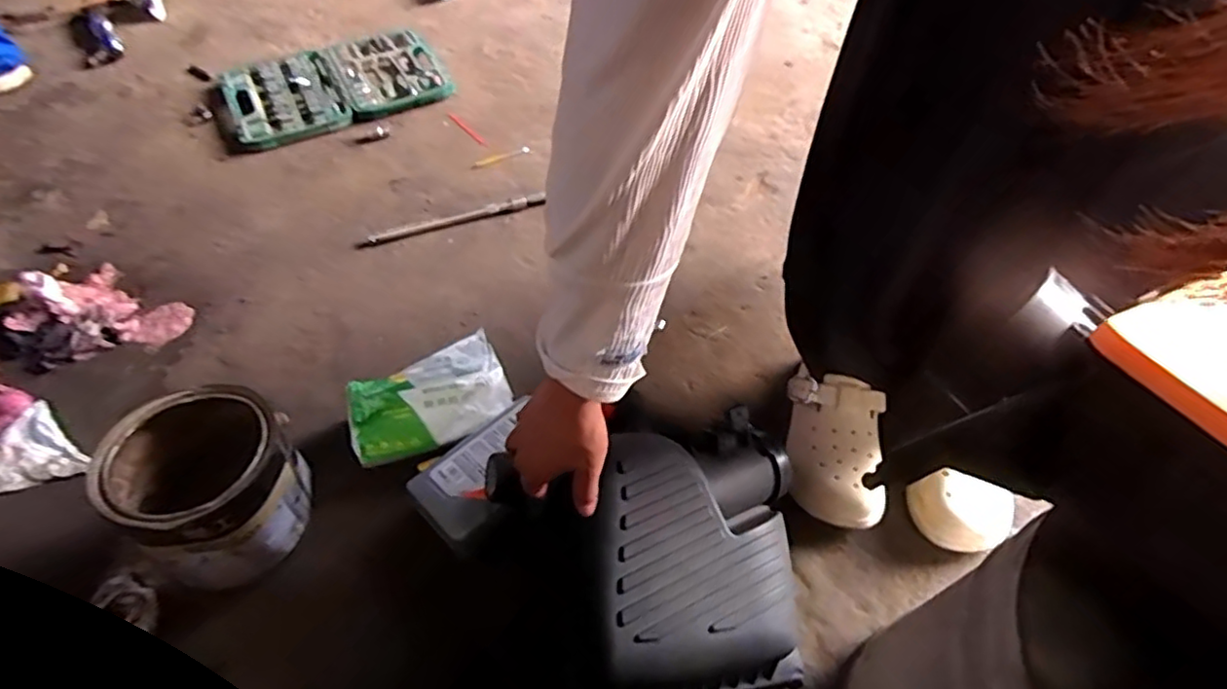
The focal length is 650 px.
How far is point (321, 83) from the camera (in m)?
1.22
